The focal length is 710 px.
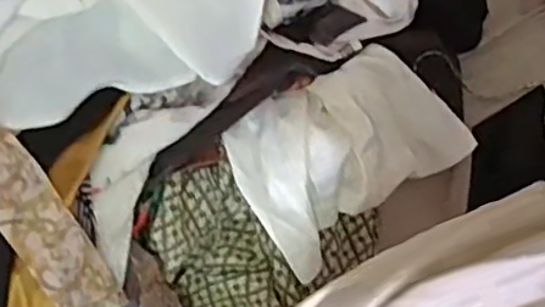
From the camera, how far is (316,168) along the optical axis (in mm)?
581

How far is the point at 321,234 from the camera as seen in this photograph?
0.61 meters

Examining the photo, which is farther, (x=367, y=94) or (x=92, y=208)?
(x=367, y=94)

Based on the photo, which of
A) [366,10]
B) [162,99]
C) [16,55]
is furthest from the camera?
[366,10]

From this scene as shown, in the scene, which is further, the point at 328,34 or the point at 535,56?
the point at 535,56

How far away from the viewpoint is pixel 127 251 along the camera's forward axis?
56.4 centimetres

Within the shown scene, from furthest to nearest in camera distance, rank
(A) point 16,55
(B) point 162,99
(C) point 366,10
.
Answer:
1. (C) point 366,10
2. (B) point 162,99
3. (A) point 16,55

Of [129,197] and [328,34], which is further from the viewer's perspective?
[328,34]

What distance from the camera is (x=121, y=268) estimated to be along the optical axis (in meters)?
0.56

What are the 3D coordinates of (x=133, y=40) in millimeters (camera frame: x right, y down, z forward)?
(-107, -87, 558)

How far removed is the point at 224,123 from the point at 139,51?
8.8 centimetres

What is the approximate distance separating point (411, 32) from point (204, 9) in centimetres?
22.0

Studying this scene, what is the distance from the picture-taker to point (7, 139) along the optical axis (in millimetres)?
512

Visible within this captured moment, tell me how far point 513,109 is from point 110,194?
1.356 ft

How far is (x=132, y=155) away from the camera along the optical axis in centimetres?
56.5

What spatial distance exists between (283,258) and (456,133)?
0.21 meters

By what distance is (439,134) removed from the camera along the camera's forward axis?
2.165 feet

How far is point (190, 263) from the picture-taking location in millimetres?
606

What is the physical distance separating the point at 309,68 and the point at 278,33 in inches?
1.77

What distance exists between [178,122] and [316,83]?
0.13 metres

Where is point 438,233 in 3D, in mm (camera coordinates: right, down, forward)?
(92, 44, 392)

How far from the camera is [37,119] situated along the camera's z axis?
1.728ft

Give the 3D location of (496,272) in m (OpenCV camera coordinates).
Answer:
(0.101, 0.053, 0.314)
